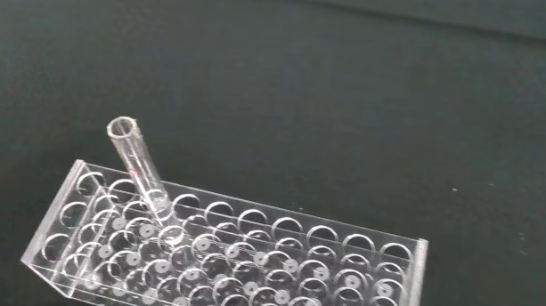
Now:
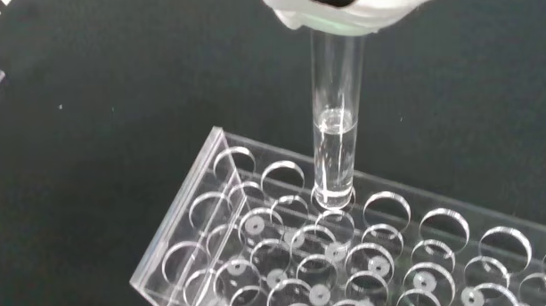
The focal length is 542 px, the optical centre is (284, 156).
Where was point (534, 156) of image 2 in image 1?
[309, 163]
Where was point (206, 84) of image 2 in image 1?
[86, 125]
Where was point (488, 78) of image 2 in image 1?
[285, 112]
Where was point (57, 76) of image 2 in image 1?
out of view
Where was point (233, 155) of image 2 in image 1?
[95, 176]
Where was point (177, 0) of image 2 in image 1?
[65, 61]
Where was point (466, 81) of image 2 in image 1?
[270, 114]
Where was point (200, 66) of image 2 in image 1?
[82, 111]
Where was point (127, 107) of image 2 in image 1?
[27, 144]
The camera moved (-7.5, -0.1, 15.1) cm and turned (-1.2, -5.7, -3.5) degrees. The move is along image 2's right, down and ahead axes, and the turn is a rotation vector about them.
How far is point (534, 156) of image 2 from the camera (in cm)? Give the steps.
In image 1: (309, 163)
Lens distortion: small
Corrected for the turn = (309, 163) rotated by (1.2, 5.7, 3.5) degrees = (363, 155)
Shift in x = 363 − 534 = -171 px
Pixels from centre = 363 − 284 = 79 px
Depth = (focal length × move right − pixels from centre × move ahead) / shift = (542 × (-7.5) − 79 × 15.1) / (-171) = (-4065 − 1192.9) / (-171) = -5257.9 / (-171) = 30.7 cm
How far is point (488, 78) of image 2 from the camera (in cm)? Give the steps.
In image 1: (285, 112)
Lens distortion: small
Corrected for the turn = (285, 112) rotated by (1.2, 5.7, 3.5) degrees = (342, 102)
Shift in x = 342 − 488 = -146 px
Pixels from centre = 342 − 284 = 58 px
Depth = (focal length × move right − pixels from centre × move ahead) / shift = (542 × (-7.5) − 58 × 15.1) / (-146) = (-4065 − 875.8) / (-146) = -4940.8 / (-146) = 33.8 cm
